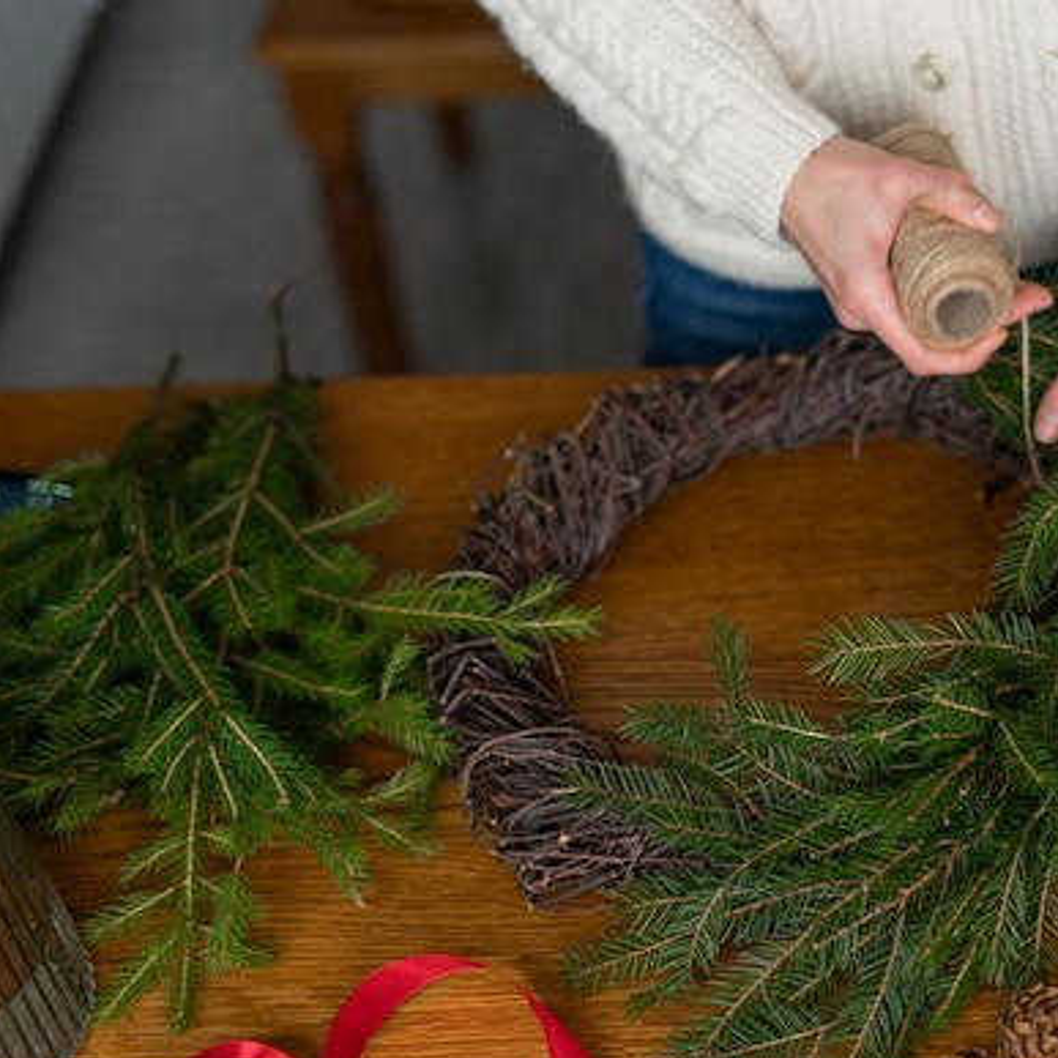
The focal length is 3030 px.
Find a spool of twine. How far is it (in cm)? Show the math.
Pixel: (944, 258)
Endpoints: (909, 124), (969, 343)
Size in pixels = √((969 − 909)² + (343 − 124)²) = 227 px
Physical size ≈ 10.5 cm
Depth = focal length × physical size ÷ size in pixels = 3030 × 10.5 ÷ 227 = 140.2 cm
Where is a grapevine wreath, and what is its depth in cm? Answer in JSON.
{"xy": [930, 714], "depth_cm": 131.1}
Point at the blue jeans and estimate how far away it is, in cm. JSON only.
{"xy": [750, 313], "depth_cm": 176.2}
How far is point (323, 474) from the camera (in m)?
1.545
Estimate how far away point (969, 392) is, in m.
1.511
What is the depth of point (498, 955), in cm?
134.2
